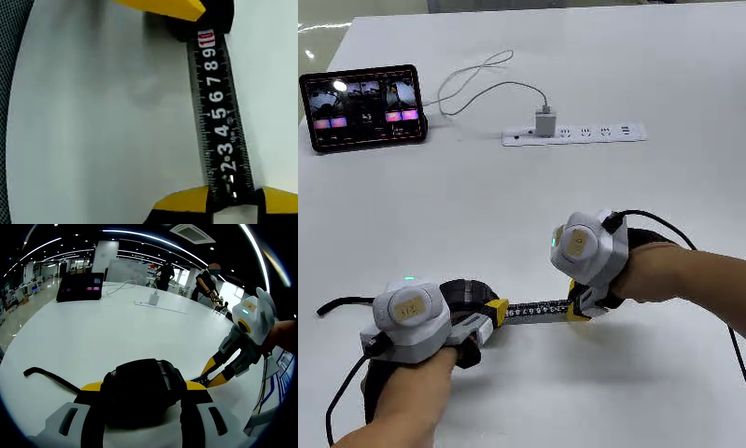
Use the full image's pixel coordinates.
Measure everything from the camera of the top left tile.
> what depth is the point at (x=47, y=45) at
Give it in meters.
0.214 meters
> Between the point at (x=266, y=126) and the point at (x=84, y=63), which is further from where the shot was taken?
The point at (x=84, y=63)
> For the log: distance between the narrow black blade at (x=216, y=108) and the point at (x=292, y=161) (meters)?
0.055 meters
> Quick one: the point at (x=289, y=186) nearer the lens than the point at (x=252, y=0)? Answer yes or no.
Yes
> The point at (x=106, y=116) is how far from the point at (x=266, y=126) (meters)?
0.106 meters
